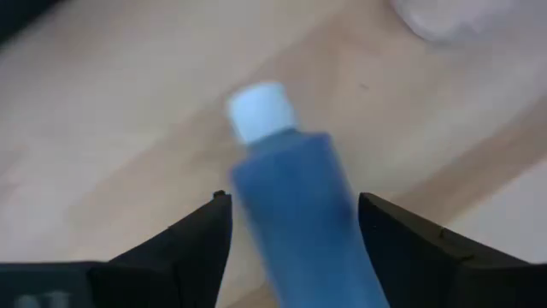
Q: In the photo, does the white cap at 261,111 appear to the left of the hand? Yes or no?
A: yes
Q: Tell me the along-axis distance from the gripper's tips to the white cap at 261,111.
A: 1.4 centimeters
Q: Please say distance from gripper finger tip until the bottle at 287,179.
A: 1.5 centimeters
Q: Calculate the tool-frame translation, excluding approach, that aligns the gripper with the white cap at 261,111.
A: 1.6 centimeters to the left, 3.4 centimeters up
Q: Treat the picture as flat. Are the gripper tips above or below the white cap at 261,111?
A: below
